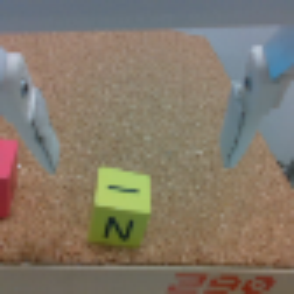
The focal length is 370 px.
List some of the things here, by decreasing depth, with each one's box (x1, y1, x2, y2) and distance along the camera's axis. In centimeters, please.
1. red block: [0, 140, 18, 217]; 23.1 cm
2. yellow-green cube: [88, 168, 150, 248]; 22.0 cm

